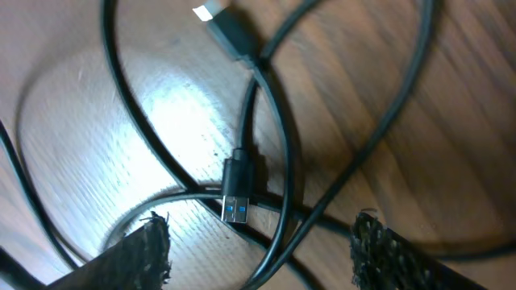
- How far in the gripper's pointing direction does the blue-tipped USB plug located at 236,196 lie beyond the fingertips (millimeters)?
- 33 mm
